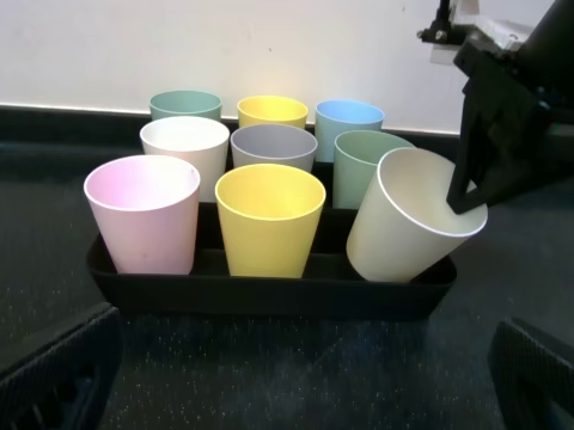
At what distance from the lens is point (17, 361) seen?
69 mm

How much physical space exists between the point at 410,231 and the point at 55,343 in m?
0.202

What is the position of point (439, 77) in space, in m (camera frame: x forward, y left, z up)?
(0.453, -0.179, 0.162)

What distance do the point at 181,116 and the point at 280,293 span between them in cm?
20.3

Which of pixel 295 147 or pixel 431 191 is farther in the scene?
pixel 295 147

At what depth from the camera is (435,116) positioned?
0.478 m

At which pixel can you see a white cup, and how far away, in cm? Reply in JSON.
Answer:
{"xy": [404, 216], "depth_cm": 23.5}

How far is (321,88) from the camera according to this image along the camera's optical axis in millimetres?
455

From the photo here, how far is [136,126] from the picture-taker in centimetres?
47.6

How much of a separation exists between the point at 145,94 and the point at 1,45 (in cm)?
16.5

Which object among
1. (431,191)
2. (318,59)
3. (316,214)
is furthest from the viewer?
(318,59)

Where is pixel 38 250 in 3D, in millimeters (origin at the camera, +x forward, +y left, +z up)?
(329, 212, -30)

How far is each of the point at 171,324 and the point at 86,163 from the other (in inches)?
11.09

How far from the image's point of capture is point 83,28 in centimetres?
42.8

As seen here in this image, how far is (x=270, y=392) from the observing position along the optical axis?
234 millimetres

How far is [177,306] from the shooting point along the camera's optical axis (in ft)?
0.893

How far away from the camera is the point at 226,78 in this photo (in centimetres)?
45.1

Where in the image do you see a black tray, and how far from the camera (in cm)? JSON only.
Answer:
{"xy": [270, 293], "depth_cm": 26.5}

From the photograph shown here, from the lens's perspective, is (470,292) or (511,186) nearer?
(511,186)
